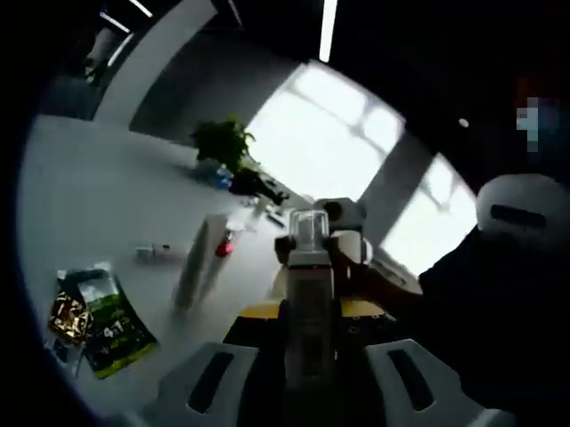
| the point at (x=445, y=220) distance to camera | 7 feet. |
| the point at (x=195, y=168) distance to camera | 3 feet. |
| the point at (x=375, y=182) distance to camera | 7 feet. |
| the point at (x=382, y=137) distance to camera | 7 feet. |
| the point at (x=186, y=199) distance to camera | 2 feet. |
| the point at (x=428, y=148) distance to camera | 7 feet. |
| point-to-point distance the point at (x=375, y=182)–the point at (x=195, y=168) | 7 feet. |
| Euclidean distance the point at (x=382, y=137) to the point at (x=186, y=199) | 8 feet. |
